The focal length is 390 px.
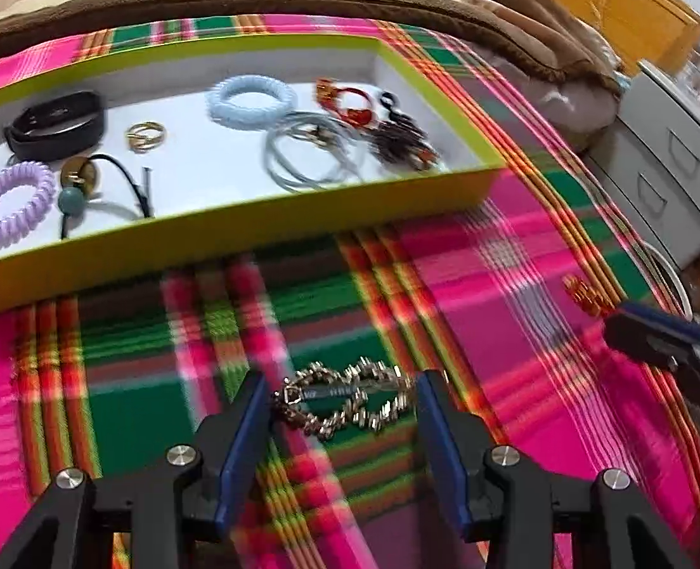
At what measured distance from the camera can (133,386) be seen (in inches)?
4.59

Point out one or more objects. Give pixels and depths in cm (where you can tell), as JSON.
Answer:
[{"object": "gold chain bracelet", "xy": [341, 405]}, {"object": "grey drawer cabinet", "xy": [683, 161]}, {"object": "yellow-green tray", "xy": [220, 250], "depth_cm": 14.7}]

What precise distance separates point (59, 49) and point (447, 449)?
392mm

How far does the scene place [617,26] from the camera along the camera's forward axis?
82.9cm

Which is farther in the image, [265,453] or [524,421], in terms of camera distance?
[524,421]

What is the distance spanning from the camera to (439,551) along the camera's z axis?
0.358 ft

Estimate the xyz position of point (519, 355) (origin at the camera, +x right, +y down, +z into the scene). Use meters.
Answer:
(0.076, 0.032, 0.161)

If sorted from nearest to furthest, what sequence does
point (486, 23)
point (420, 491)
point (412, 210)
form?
point (420, 491), point (412, 210), point (486, 23)

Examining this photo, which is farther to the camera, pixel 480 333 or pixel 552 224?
pixel 552 224

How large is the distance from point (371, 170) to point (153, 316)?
0.131 metres

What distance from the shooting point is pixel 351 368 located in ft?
0.462

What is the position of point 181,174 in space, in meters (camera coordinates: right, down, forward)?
(-0.081, -0.053, 0.171)

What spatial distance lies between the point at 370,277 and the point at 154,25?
0.311 metres

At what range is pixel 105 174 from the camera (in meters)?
0.160

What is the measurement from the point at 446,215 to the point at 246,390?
13.9 cm

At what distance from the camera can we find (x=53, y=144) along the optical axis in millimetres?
149

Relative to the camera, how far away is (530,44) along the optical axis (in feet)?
1.885

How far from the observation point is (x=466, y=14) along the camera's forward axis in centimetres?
49.0
